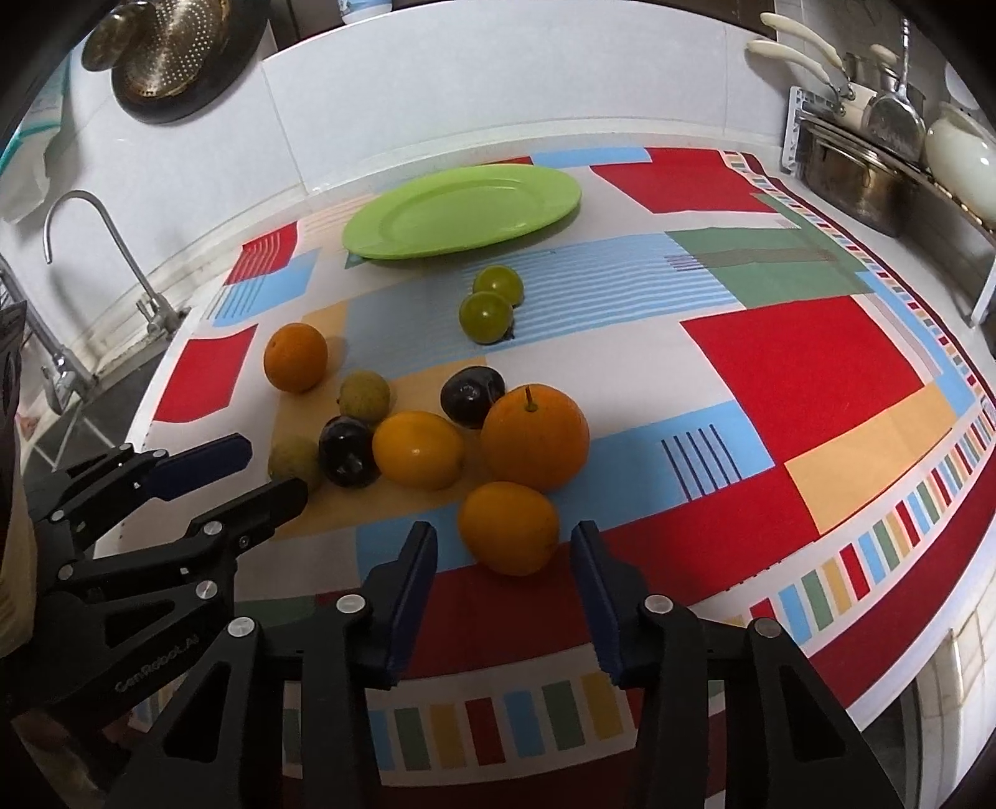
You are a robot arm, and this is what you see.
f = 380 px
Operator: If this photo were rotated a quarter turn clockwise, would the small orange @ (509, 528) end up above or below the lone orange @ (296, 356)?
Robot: below
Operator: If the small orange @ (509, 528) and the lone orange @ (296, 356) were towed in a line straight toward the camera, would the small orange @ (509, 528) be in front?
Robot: yes
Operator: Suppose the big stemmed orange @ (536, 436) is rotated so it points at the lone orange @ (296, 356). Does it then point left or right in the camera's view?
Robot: left
